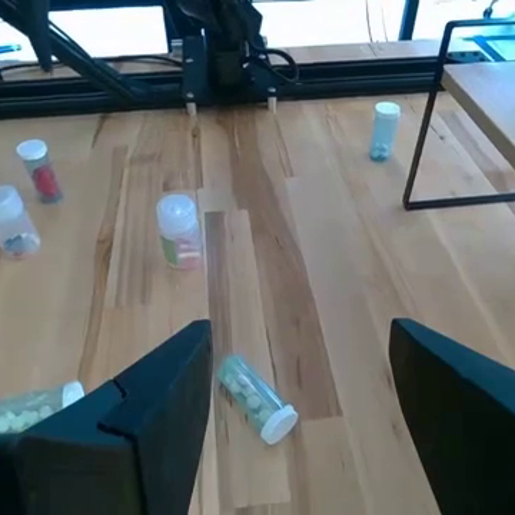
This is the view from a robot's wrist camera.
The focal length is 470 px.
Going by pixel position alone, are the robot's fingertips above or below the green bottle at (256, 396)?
above
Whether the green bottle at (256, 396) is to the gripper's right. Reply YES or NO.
NO
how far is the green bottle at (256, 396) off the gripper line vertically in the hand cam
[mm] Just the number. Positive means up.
-140
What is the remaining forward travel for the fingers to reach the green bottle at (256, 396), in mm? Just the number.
163
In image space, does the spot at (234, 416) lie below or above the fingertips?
below
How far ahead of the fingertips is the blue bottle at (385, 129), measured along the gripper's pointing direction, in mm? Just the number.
427
